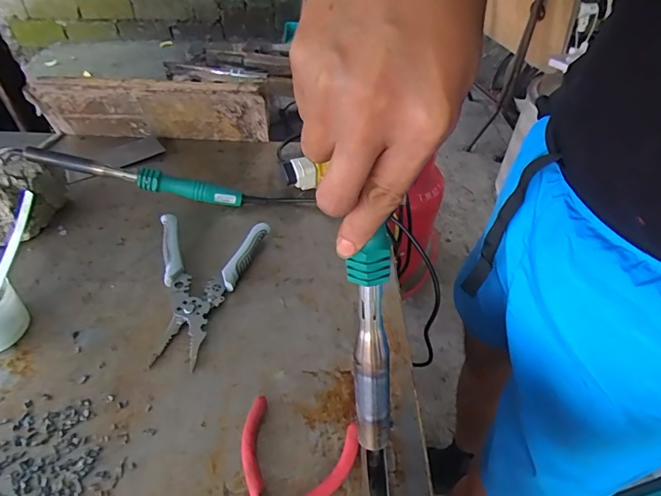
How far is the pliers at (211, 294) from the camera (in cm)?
47.6
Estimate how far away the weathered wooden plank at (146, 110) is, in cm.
64.7
